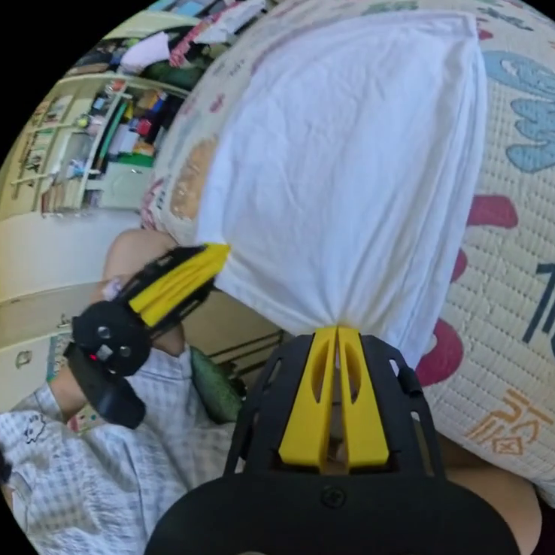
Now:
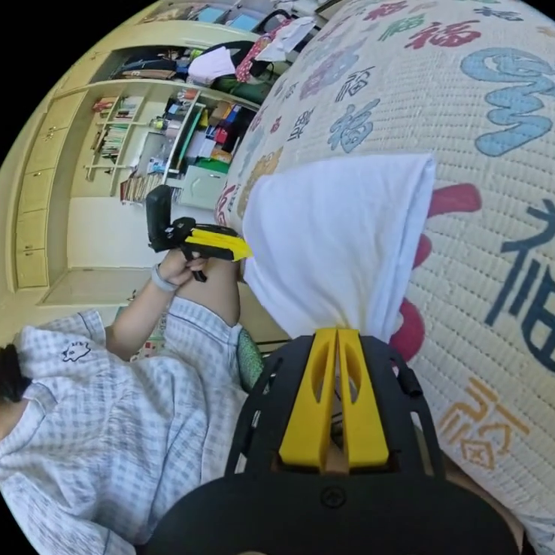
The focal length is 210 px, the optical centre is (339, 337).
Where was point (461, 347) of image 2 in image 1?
[501, 364]
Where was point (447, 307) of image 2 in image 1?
[488, 327]
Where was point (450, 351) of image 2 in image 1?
[489, 369]
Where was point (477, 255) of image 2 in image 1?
[515, 274]
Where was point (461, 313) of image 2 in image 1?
[501, 332]
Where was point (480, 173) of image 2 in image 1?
[514, 187]
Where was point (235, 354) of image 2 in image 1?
[193, 386]
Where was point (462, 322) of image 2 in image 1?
[502, 342]
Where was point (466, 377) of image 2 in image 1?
[504, 390]
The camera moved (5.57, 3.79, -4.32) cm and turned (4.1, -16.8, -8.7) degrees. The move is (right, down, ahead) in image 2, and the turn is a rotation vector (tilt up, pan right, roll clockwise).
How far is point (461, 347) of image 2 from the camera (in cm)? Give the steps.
Match in image 1: (501, 364)
Lens distortion: too large to triangulate
Depth ≈ 12.3 cm
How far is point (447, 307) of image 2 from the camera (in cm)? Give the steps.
Match in image 1: (488, 327)
Lens distortion: too large to triangulate
Depth ≈ 12.9 cm
